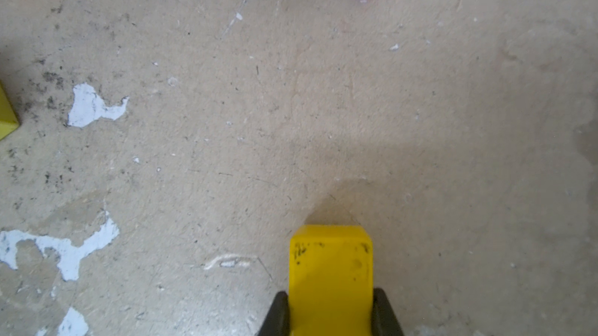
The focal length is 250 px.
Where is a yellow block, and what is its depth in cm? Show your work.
Pixel: (331, 251)
Edges: (289, 307), (371, 307)
Span in pixels = 371 - 289 = 82 px
Real span ≈ 2.7 cm
Depth = focal length * real span / span in pixels = 250 * 2.7 / 82 = 8.2 cm
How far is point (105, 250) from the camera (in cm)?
12.0
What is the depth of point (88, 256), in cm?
12.0
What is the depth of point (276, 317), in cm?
8.1
